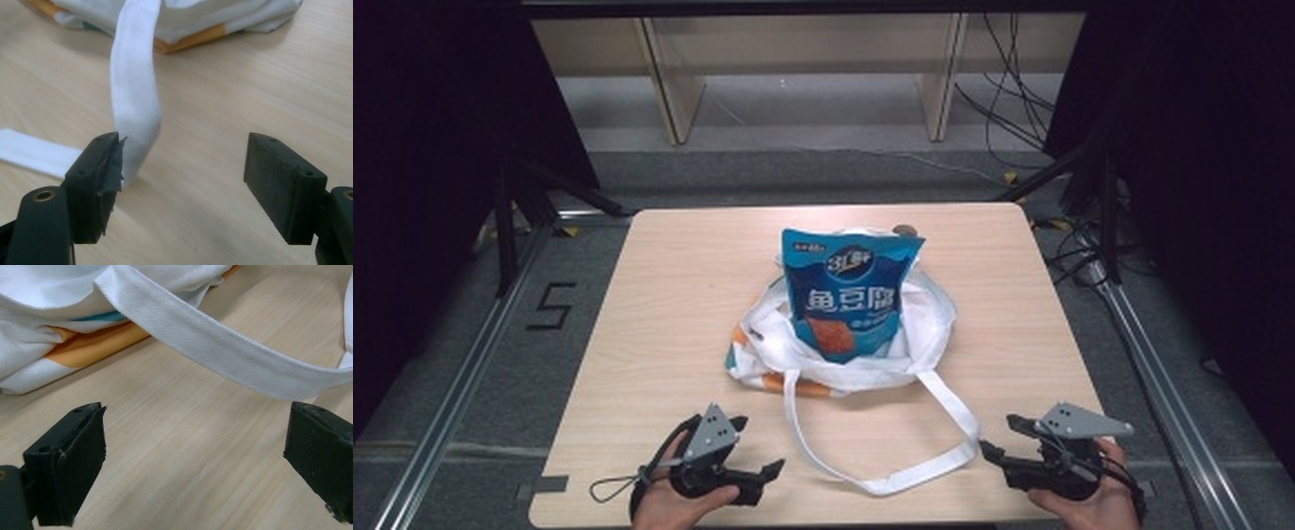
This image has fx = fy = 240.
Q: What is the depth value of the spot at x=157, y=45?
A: 8.5 inches
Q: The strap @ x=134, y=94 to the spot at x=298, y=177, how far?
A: 3.2 inches
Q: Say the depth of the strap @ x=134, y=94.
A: 4.7 inches
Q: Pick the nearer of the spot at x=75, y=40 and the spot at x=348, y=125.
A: The spot at x=348, y=125
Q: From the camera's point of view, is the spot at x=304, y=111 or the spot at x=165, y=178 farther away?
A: The spot at x=304, y=111
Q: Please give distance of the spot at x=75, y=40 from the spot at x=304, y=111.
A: 8.7 inches
